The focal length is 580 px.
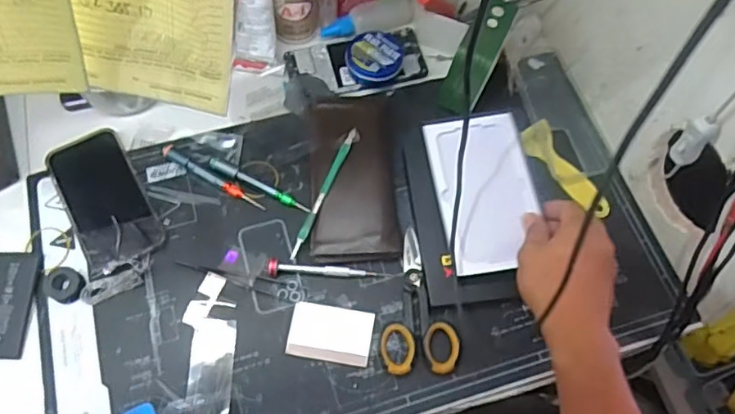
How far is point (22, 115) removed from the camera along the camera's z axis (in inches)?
24.38

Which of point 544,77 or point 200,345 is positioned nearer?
point 544,77

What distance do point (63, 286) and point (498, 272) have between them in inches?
15.71

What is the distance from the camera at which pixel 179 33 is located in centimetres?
26.2

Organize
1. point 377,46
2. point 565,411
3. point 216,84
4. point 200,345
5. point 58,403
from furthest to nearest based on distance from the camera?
point 200,345, point 377,46, point 58,403, point 565,411, point 216,84

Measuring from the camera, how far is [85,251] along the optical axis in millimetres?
561

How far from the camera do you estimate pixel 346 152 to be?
586mm

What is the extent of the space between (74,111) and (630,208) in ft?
1.973

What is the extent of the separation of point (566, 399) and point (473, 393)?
0.117 m

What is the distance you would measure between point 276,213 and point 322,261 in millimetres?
71

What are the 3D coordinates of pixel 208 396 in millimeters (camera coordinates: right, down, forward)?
(-140, 167, 512)

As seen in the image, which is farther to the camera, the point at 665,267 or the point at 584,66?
the point at 584,66

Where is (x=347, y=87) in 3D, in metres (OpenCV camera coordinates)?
(-0.023, -0.135, 0.653)

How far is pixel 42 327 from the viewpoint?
529mm

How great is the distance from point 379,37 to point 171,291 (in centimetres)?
35.1

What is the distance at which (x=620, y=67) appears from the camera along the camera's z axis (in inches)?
22.79

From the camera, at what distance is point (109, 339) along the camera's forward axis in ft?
1.732

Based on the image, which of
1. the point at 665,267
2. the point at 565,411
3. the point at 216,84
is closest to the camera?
the point at 216,84

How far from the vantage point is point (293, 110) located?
2.069ft

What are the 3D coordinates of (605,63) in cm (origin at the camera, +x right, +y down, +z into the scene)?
(24.8, -15.0, 60.6)

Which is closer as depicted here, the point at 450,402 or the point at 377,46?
the point at 450,402

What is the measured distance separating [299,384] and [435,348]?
0.126m

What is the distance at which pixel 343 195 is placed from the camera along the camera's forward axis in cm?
57.1
